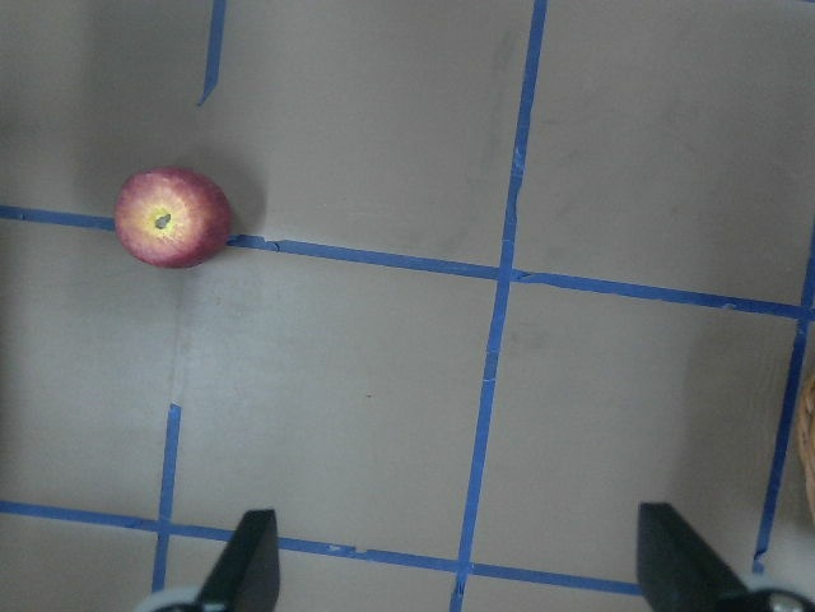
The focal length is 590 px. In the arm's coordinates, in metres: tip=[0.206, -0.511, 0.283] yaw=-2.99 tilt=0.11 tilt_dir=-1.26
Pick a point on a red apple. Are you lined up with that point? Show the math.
Red apple: pixel (171, 217)
Going straight down, the gripper lands at: (434, 379)
Error right in the image ≈ -0.177 m
Error up in the image ≈ 0.123 m
Image right, in the arm's axes = (cos(yaw), sin(yaw)) = (cos(-2.99), sin(-2.99)) = (-0.989, -0.151)
Image up, in the arm's axes = (-sin(yaw), cos(yaw)) = (0.151, -0.989)
Move = error right × image right + error up × image up = -0.177 × (-0.989, -0.151) + 0.123 × (0.151, -0.989) = (0.194, -0.095) m
Goal = tip + move = (0.206, -0.511) + (0.194, -0.095) = (0.400, -0.606) m
Length of the move = √(0.194² + (-0.095)²) = 0.216 m
Lined up (within 0.02 m)? 0.216 ≥ 0.02, so no
